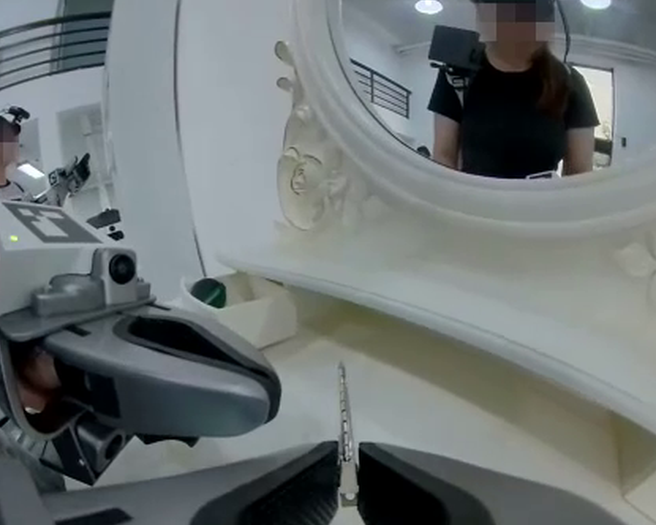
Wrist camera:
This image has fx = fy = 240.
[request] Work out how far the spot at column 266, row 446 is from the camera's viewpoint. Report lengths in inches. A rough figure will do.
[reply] Approximately 6 in.
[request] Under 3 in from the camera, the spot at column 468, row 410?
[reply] no
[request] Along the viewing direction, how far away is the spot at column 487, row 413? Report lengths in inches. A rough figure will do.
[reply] The camera is 6 in from the spot at column 487, row 413.
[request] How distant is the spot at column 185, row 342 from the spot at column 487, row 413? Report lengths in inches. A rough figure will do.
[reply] They're about 9 in apart.
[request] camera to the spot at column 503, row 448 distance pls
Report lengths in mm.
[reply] Roughly 118 mm.
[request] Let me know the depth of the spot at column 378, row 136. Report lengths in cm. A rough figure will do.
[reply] The spot at column 378, row 136 sits about 26 cm away.
